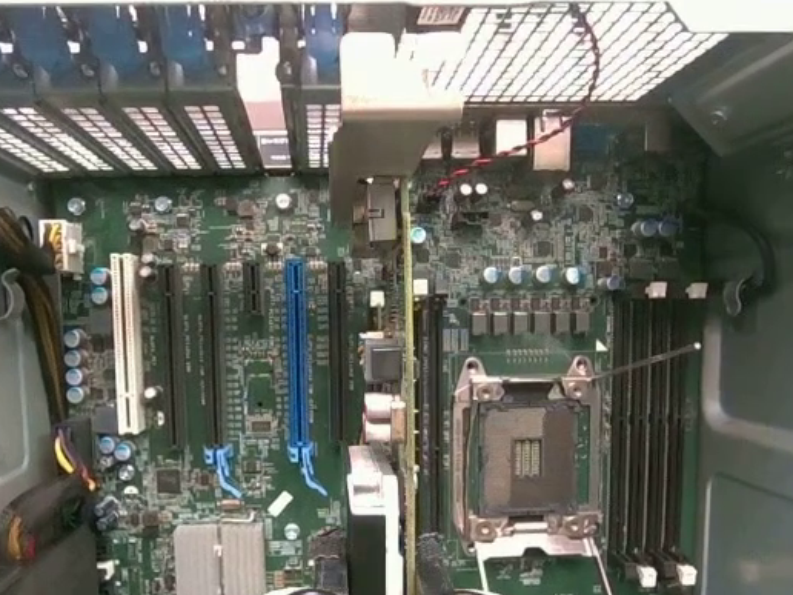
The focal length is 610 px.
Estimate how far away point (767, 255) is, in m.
0.26
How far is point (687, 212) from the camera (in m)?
0.30
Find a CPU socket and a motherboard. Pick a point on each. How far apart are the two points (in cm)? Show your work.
CPU socket: pixel (524, 431), depth ≈ 30.7 cm
Motherboard: pixel (235, 343), depth ≈ 30.1 cm
Difference across the image ≈ 15.2 cm
Depth difference = 30.7 − 30.1 = 0.6 cm
Straight-line distance = √(difference across the image² + depth difference²) = √(15.2² + 0.6²) = 15.2 cm
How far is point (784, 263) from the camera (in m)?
0.26
